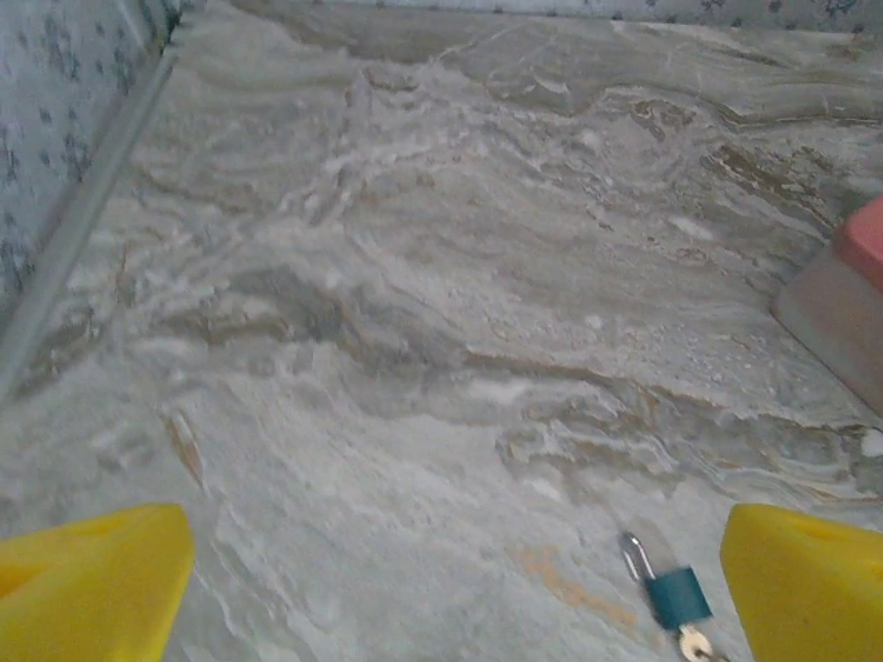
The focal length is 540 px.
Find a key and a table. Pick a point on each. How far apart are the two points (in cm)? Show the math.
Key: at (694, 643), depth ~ 26.7 cm
Table: at (414, 345), depth ~ 34.7 cm
Difference in the image plane ~ 20.6 cm
Depth difference = 34.7 - 26.7 = 8.0 cm
Total distance = sqrt(difference in the image plane**2 + depth difference**2) = sqrt(20.6**2 + 8.0**2) = 22.1 cm
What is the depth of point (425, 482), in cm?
30.6
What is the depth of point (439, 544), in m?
0.290
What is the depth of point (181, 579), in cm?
9.2
